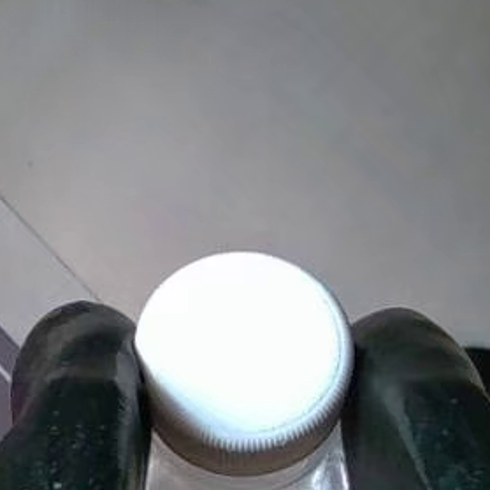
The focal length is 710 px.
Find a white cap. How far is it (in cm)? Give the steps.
Location: (245, 338)
Edges: (222, 255), (275, 470)
Size in the image = √((275 - 222)² + (470 - 255)²) = 221 px
Physical size ≈ 2.9 cm
Distance = focal length × physical size / size in the image = 710 × 2.9 / 221 = 9.3 cm
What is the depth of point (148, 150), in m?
0.64
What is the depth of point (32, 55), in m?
0.66
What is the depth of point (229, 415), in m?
0.08
